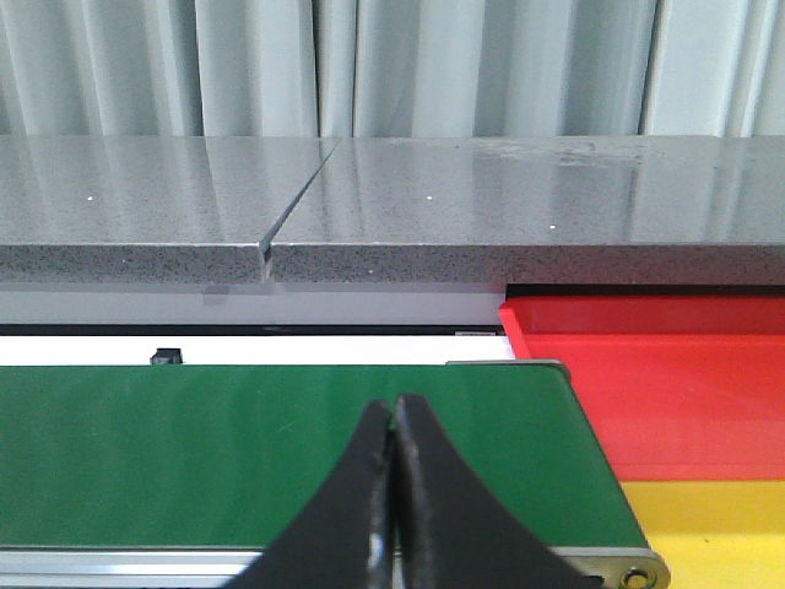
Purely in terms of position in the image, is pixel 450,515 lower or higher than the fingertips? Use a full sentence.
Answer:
In the image, pixel 450,515 appears lower than the fingertips.
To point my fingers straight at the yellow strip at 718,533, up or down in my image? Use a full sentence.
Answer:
The gripper, to aim squarely at the yellow strip at 718,533, must move in the image down.
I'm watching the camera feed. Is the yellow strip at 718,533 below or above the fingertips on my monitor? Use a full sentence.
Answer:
In the camera image, the yellow strip at 718,533 is below the fingertips.
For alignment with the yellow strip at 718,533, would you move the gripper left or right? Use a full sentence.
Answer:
The side of the gripper that the yellow strip at 718,533 is on is the right.
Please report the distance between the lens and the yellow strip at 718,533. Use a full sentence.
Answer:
Looking through the camera, the yellow strip at 718,533 is about 13.5 in away.
